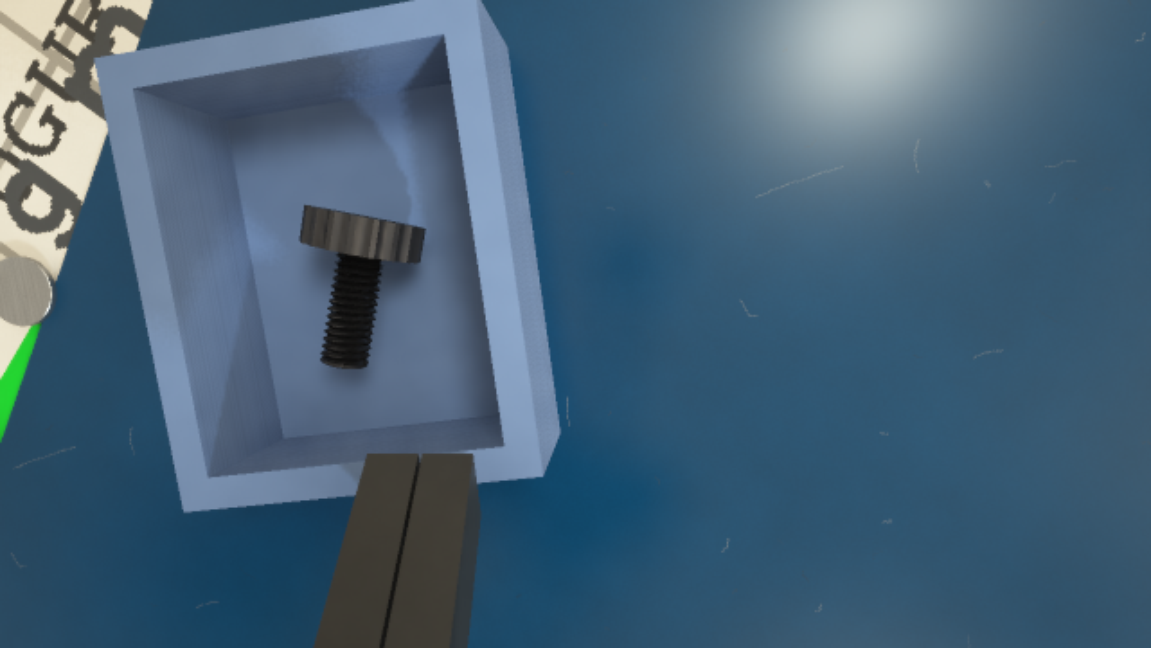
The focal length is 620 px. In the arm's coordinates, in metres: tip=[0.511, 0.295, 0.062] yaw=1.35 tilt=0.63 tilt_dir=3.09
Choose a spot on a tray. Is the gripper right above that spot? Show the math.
Tray: pixel (263, 294)
Where the gripper would land if it went straight down: (436, 475)
Gap right in the image ≈ -0.059 m
Gap up in the image ≈ 0.038 m
Image right, in the arm's axes = (cos(yaw), sin(yaw)) = (cos(1.35), sin(1.35)) = (0.219, 0.976)
Image up, in the arm's axes = (-sin(yaw), cos(yaw)) = (-0.976, 0.219)
Move = gap right * image right + gap up * image up = -0.059 * (0.219, 0.976) + 0.038 * (-0.976, 0.219) = (-0.050, -0.049) m
Target = tip + move = (0.511, 0.295) + (-0.050, -0.049) = (0.461, 0.246) m
Distance to move = sqrt((-0.050)^2 + (-0.049)^2) = 0.070 m
Lined up (within 0.02 m)? 0.070 >= 0.02, so no
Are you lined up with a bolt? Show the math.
Bolt: pixel (356, 274)
Where the gripper would land if it went straight down: (436, 475)
Gap right in the image ≈ -0.023 m
Gap up in the image ≈ 0.045 m
Image right, in the arm's axes = (cos(yaw), sin(yaw)) = (cos(1.35), sin(1.35)) = (0.219, 0.976)
Image up, in the arm's axes = (-sin(yaw), cos(yaw)) = (-0.976, 0.219)
Move = gap right * image right + gap up * image up = -0.023 * (0.219, 0.976) + 0.045 * (-0.976, 0.219) = (-0.049, -0.013) m
Target = tip + move = (0.511, 0.295) + (-0.049, -0.013) = (0.462, 0.282) m
Distance to move = sqrt((-0.049)^2 + (-0.013)^2) = 0.051 m
Lined up (within 0.02 m)? 0.051 >= 0.02, so no
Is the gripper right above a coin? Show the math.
Coin: pixel (26, 290)
Where the gripper would land if it went straight down: (436, 475)
Gap right in the image ≈ -0.133 m
Gap up in the image ≈ 0.039 m
Image right, in the arm's axes = (cos(yaw), sin(yaw)) = (cos(1.35), sin(1.35)) = (0.219, 0.976)
Image up, in the arm's axes = (-sin(yaw), cos(yaw)) = (-0.976, 0.219)
Move = gap right * image right + gap up * image up = -0.133 * (0.219, 0.976) + 0.039 * (-0.976, 0.219) = (-0.067, -0.121) m
Target = tip + move = (0.511, 0.295) + (-0.067, -0.121) = (0.444, 0.174) m
Distance to move = sqrt((-0.067)^2 + (-0.121)^2) = 0.138 m
Lined up (within 0.02 m)? 0.138 >= 0.02, so no
